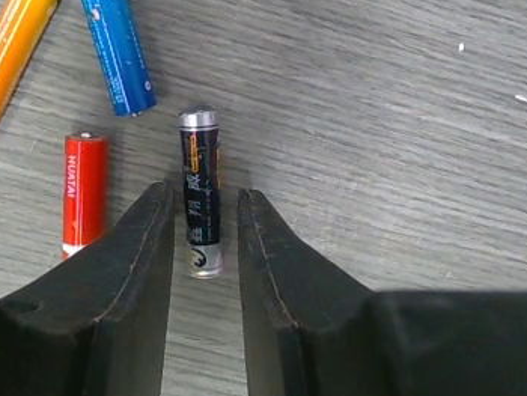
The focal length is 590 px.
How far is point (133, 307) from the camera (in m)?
0.080
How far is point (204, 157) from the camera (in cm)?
14.3
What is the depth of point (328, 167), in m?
0.152
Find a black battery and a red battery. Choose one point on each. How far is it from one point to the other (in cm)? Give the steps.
Black battery: pixel (199, 190), depth ≈ 14.5 cm
Red battery: pixel (85, 193), depth ≈ 14.1 cm
Gap in the image plane ≈ 2.7 cm
Depth gap = 14.5 - 14.1 = 0.4 cm
Straight-line distance = √(gap in the image plane² + depth gap²) = √(2.7² + 0.4²) = 2.7 cm
